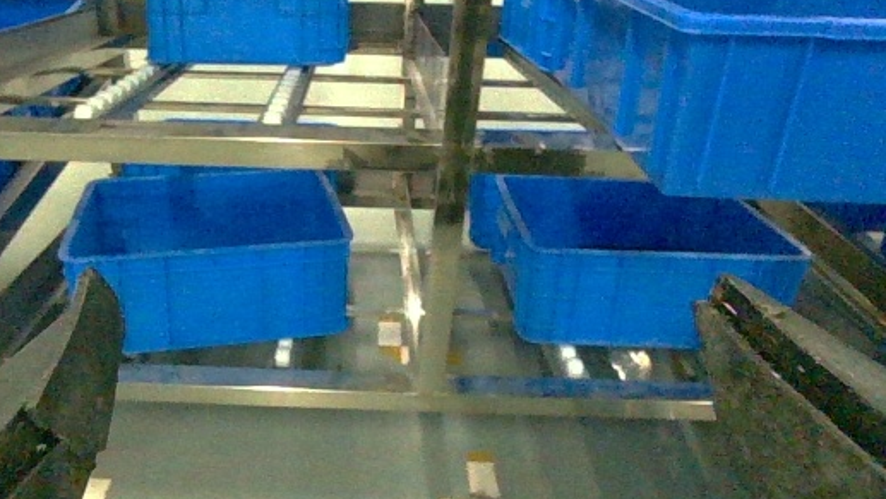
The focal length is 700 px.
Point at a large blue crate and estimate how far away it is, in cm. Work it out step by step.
Pixel: (244, 283)
Endpoints: (64, 268), (348, 255)
Size in pixels = sqrt((348 - 64)^2 + (268 - 255)^2) = 284 px
Physical size: about 40.1 cm
Depth = focal length * physical size / size in pixels = 700 * 40.1 / 284 = 98.8 cm
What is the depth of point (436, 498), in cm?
115.5
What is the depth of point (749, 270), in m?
1.05
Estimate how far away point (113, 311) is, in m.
0.10
